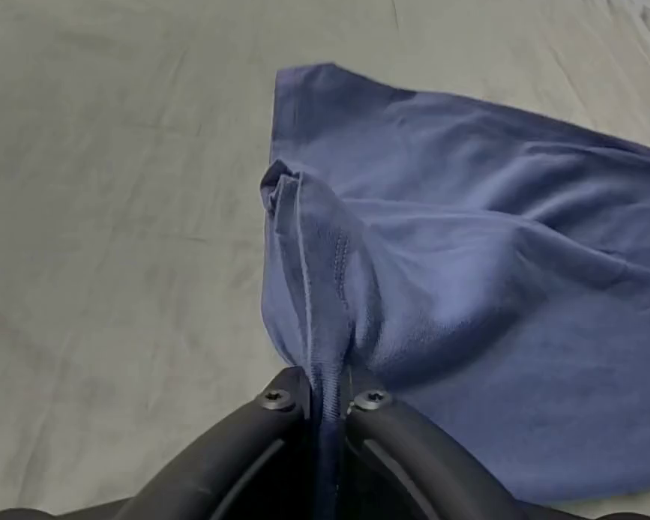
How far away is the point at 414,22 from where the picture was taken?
1.375ft

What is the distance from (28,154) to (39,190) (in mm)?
38

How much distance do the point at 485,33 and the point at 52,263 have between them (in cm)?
50.1

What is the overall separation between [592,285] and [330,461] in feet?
0.780

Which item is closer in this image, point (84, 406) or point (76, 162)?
point (84, 406)

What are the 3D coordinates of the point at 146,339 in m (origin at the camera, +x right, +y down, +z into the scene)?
(-0.092, 0.044, 0.210)

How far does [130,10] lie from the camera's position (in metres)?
0.350

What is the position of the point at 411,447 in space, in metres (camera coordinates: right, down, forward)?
(0.016, 0.036, 0.077)

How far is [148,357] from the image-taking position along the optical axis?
0.676 feet

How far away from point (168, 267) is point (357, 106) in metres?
0.182

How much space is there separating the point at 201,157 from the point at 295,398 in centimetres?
21.8

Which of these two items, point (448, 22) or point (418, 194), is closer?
point (418, 194)

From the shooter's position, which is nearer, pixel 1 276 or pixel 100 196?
pixel 1 276

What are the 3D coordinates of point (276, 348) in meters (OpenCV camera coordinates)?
(-0.025, 0.047, 0.221)

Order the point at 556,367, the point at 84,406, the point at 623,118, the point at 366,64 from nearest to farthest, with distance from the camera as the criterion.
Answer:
the point at 84,406, the point at 556,367, the point at 366,64, the point at 623,118

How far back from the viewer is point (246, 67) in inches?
12.94

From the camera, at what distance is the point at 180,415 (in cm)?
19.6

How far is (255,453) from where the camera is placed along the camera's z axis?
7.7 centimetres

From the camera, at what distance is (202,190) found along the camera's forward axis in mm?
261

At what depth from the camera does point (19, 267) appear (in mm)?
211

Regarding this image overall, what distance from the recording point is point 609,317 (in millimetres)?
243

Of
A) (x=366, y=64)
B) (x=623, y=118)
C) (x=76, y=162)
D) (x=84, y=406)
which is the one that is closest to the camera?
(x=84, y=406)

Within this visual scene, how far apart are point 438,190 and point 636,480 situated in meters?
0.228
